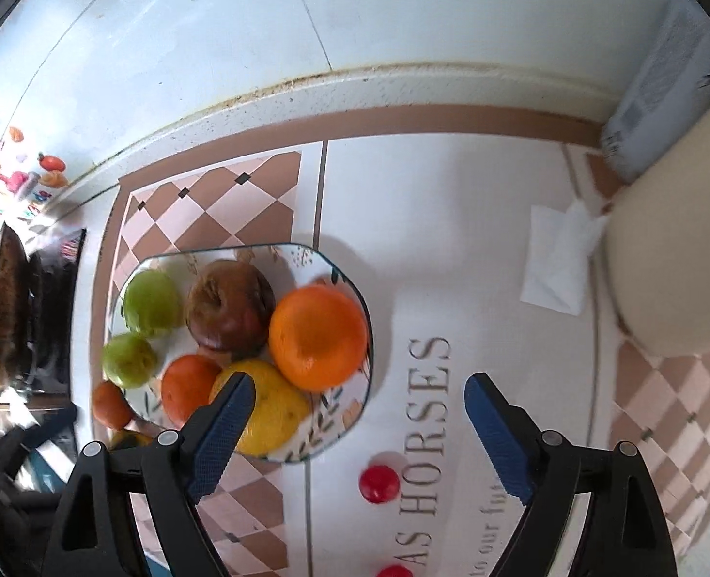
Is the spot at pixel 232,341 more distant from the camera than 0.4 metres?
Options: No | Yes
No
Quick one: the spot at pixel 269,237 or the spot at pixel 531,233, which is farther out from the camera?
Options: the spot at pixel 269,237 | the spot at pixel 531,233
the spot at pixel 269,237
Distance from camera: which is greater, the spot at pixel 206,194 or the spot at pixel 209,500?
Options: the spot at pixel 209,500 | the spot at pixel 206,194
the spot at pixel 206,194
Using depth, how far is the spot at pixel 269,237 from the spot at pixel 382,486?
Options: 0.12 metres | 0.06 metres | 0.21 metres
0.21 metres
